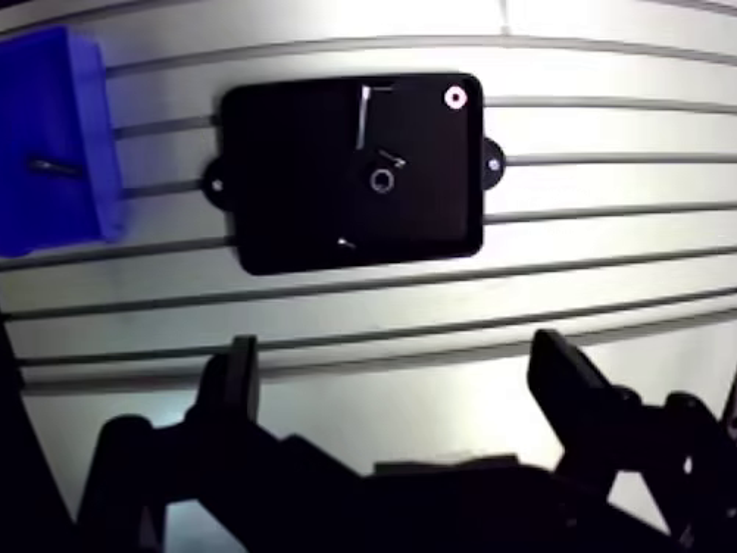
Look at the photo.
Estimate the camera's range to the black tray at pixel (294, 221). approx. 44.5 cm
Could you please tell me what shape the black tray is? It is a rectangle with rounded corners and a small rounded tab on each of two sides.
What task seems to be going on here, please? Sorting small hardware parts
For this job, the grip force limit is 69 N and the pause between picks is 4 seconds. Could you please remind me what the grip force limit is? 69 N
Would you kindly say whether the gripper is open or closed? The gripper is open.
